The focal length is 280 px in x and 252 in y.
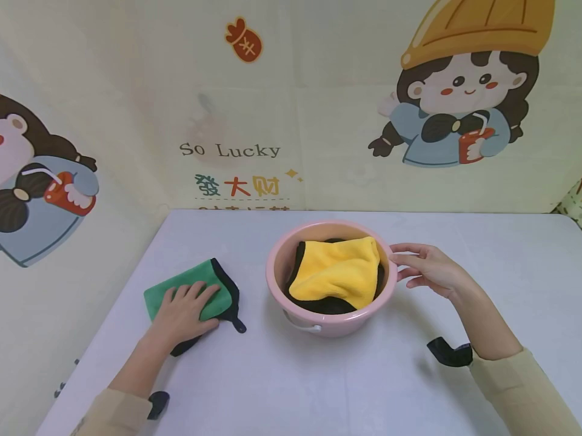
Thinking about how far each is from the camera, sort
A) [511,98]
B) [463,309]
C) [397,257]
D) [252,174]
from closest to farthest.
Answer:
[463,309], [397,257], [511,98], [252,174]

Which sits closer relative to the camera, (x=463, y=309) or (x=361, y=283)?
(x=463, y=309)

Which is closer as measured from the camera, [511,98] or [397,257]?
[397,257]

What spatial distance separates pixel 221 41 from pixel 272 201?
1.225 ft

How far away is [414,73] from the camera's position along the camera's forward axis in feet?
1.436

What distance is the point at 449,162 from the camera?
0.552m

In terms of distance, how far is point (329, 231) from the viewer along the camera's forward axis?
0.480 metres

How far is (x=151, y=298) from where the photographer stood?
565mm

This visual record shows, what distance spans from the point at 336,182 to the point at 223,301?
1.186 ft

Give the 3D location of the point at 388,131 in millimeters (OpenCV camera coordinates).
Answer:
(190, -187, 528)

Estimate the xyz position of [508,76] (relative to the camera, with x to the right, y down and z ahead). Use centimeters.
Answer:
(35.5, -25.8, 42.4)

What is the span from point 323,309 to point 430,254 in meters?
0.203

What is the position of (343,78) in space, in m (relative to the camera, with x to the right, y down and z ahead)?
(0.087, -0.258, 0.458)

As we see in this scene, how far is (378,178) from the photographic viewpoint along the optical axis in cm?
61.3

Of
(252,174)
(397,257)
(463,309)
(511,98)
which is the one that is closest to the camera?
(463,309)

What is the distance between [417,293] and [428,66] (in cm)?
43.8

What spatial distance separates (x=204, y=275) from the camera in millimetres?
577

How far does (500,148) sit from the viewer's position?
1.700 feet

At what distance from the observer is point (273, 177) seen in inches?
25.46

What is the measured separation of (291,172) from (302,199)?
0.303 ft

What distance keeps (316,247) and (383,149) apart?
272 mm

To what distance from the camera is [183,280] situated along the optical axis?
57.9 cm

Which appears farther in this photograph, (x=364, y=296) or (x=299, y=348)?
(x=299, y=348)
